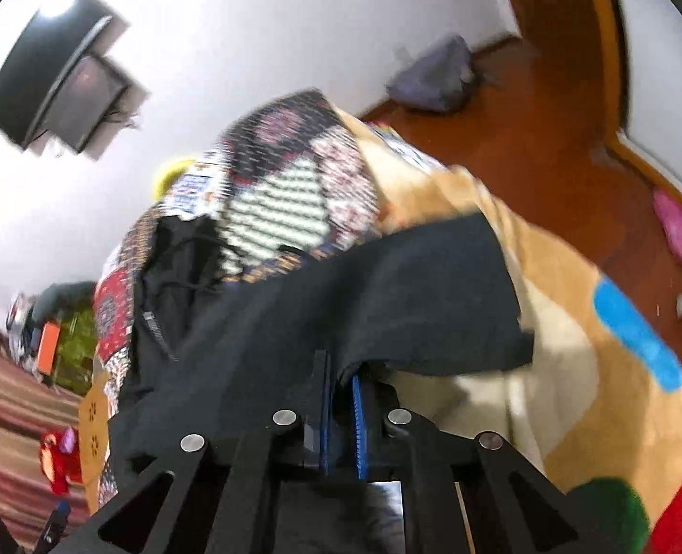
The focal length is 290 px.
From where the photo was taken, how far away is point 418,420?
0.074 metres

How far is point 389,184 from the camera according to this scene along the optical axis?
0.388 m

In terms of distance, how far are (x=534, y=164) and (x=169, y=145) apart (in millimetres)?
1469

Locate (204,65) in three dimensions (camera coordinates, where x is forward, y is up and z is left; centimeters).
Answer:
(88.6, 88.8, 55.8)

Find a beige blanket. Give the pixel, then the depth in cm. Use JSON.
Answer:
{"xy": [582, 354], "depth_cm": 15.0}

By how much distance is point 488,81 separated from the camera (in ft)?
3.471

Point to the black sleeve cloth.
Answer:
[392, 297]

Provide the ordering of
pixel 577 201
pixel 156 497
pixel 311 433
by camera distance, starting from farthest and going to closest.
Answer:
pixel 577 201, pixel 311 433, pixel 156 497

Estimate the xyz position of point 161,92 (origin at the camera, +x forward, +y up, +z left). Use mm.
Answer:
(889, 791, 751)

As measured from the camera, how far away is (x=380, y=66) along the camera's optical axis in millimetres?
1148

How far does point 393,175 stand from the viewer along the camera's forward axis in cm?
40.2

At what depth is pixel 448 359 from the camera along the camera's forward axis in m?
0.119

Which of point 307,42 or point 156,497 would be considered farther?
point 307,42

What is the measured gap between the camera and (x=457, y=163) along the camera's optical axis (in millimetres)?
941

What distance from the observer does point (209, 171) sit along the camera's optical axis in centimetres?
55.9

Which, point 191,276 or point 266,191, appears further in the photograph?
point 266,191

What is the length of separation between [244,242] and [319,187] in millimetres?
149

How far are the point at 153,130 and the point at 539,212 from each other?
4.954 feet

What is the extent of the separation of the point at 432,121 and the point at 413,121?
9.6 cm
